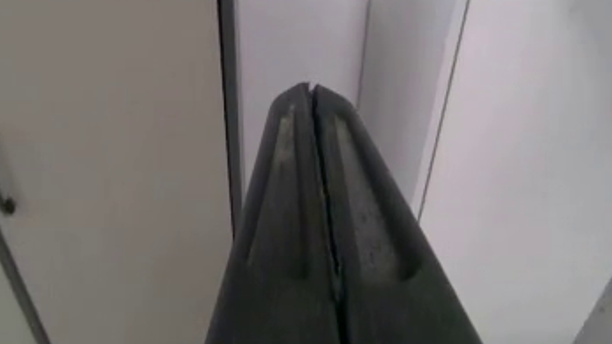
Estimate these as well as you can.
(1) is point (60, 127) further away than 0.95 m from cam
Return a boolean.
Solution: False
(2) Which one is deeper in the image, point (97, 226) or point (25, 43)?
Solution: Point (97, 226)
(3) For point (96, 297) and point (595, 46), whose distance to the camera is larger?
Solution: Point (96, 297)
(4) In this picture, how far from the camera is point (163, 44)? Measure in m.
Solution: Around 0.415 m
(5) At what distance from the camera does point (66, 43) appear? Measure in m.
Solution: Around 0.405 m
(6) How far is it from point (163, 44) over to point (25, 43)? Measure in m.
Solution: Around 0.100 m
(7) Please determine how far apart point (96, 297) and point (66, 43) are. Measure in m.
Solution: Around 0.306 m
